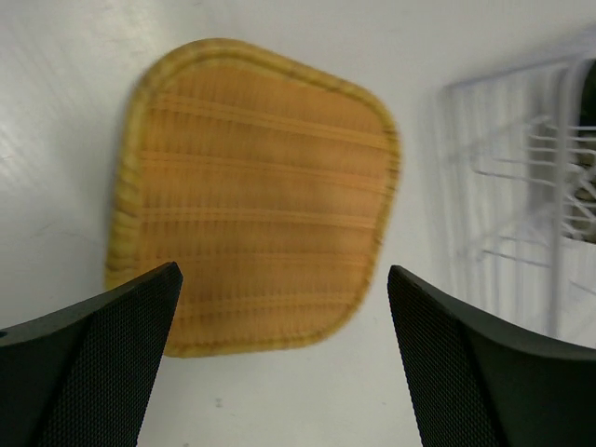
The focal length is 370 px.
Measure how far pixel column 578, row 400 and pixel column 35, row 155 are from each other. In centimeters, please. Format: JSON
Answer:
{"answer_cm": 22.5}
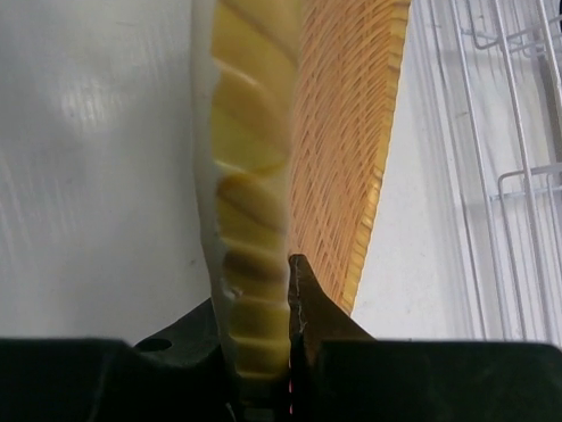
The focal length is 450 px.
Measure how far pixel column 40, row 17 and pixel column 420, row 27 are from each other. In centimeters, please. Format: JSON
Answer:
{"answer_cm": 22.8}
